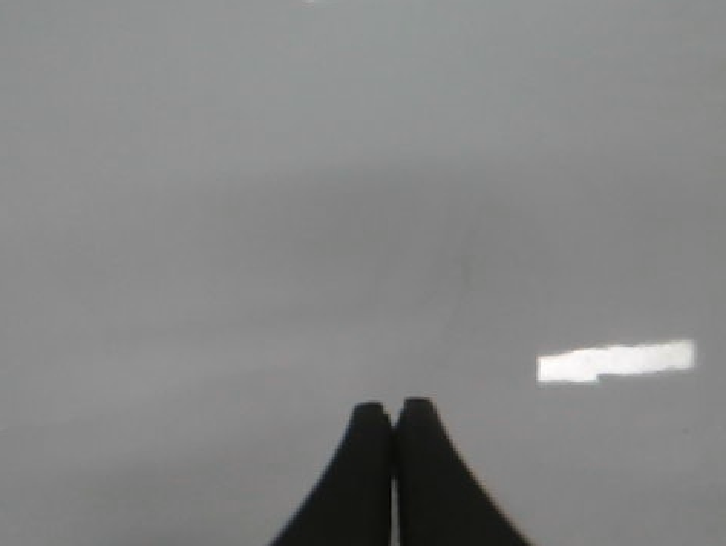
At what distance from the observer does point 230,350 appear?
0.184 meters

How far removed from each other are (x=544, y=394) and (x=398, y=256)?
0.046 metres

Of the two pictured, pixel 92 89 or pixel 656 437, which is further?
pixel 92 89

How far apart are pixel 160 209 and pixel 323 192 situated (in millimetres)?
41

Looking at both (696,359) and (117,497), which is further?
(117,497)

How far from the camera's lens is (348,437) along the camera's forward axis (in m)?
0.100

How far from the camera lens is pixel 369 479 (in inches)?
3.51

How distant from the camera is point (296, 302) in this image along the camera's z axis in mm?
182

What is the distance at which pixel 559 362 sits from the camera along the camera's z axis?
172mm

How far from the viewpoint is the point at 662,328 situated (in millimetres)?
168

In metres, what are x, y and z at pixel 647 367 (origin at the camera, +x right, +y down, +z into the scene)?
(0.064, 0.021, 0.169)

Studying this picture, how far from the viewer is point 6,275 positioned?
0.635 ft

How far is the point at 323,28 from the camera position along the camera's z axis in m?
0.181

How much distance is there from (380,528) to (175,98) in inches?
5.39

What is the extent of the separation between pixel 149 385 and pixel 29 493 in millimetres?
40

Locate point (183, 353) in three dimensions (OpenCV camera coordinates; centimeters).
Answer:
(-4.4, 2.0, 18.6)

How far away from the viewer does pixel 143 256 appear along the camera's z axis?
18.8 centimetres

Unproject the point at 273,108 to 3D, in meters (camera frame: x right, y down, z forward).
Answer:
(-0.022, -0.040, 0.183)

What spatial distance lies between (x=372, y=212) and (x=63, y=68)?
0.087 metres
